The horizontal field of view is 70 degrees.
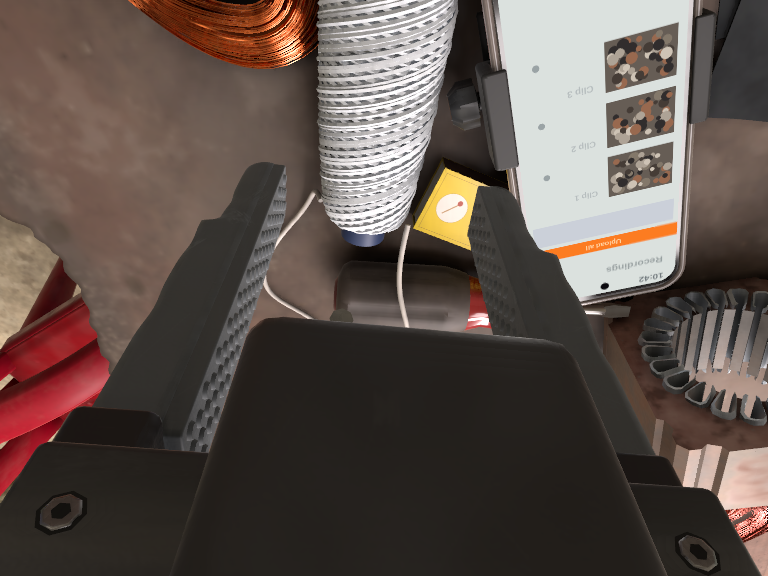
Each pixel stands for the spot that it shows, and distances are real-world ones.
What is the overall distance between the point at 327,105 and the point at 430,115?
4.0 cm

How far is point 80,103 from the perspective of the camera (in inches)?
9.59

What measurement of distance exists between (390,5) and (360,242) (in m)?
0.10

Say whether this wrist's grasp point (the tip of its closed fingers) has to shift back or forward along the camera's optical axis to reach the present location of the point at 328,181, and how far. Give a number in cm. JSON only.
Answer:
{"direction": "forward", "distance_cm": 6.5}

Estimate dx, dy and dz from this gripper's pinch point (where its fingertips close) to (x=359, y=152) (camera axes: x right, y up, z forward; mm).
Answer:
(-8, 26, 45)

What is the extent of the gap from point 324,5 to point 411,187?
0.08 m

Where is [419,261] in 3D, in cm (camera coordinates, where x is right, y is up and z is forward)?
(1.9, 1.4, 29.3)

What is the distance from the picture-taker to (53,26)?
0.23 m

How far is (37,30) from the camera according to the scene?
226mm

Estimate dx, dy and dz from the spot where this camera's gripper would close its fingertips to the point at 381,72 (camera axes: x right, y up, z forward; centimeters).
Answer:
(0.0, 4.8, 2.4)

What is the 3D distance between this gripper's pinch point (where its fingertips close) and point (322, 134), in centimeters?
6.8

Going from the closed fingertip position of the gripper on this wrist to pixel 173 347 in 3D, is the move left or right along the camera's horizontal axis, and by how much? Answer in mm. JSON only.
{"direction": "left", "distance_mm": 34}

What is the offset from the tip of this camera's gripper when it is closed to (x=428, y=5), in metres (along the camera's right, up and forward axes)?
(0.016, 0.066, 0.013)

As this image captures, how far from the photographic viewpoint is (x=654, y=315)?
0.29m

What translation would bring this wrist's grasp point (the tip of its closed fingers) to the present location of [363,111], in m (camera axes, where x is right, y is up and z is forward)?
(-0.006, 0.038, 0.035)

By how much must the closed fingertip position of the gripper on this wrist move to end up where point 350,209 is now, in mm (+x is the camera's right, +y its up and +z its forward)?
(-13, 6, 65)

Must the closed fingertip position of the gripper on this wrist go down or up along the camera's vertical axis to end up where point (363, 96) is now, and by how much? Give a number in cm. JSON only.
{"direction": "up", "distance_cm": 4.2}

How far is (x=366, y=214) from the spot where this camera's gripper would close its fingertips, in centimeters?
6.6

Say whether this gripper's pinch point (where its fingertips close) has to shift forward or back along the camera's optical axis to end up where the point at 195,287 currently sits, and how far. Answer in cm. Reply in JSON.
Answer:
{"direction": "back", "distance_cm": 6.2}

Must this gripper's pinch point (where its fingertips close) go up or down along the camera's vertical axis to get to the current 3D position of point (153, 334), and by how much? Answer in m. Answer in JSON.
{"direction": "down", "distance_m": 0.035}
